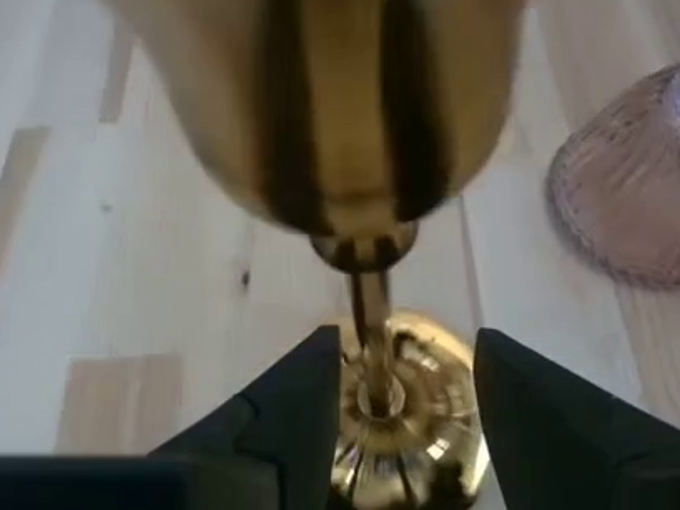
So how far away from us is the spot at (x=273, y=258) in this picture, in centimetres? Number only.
18.6
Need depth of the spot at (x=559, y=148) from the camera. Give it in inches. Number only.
7.6
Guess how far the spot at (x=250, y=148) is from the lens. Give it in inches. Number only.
2.5
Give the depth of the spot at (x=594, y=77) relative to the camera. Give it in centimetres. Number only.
21.1
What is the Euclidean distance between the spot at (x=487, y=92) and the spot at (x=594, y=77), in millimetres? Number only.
177
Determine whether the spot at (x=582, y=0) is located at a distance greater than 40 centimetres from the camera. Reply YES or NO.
NO
